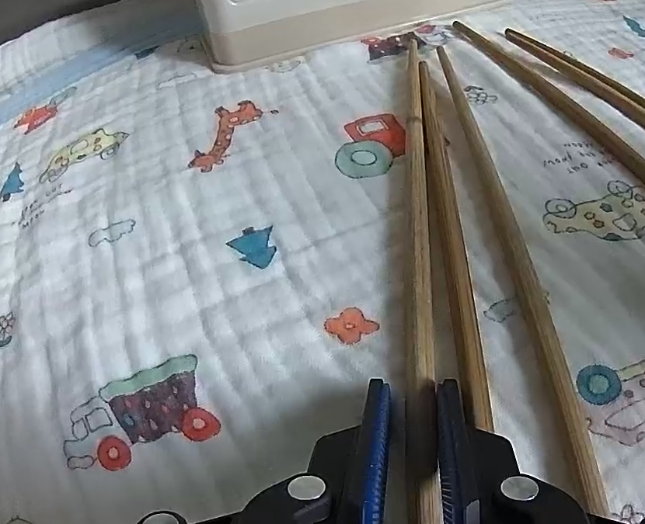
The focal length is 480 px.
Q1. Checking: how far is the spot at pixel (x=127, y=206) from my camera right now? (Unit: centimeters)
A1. Roughly 18.3 cm.

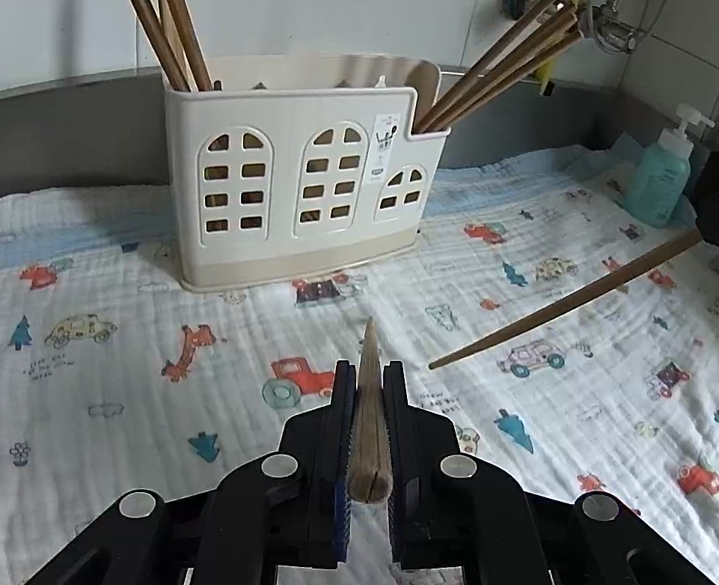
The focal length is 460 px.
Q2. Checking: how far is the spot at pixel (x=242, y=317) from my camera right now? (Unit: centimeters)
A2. Roughly 29.5 cm.

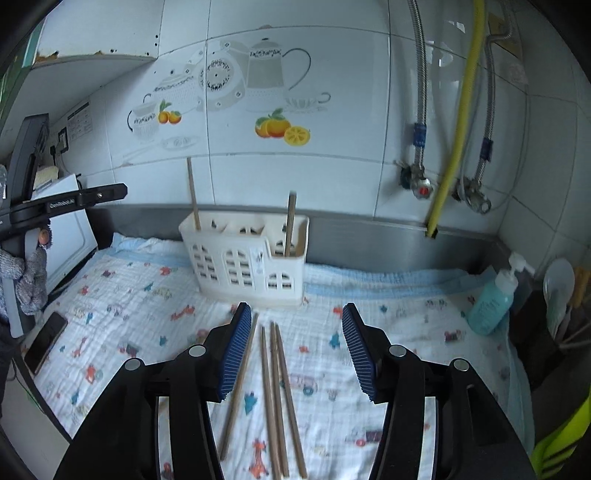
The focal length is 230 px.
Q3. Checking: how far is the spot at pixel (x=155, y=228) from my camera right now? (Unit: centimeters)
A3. Roughly 49.4 cm.

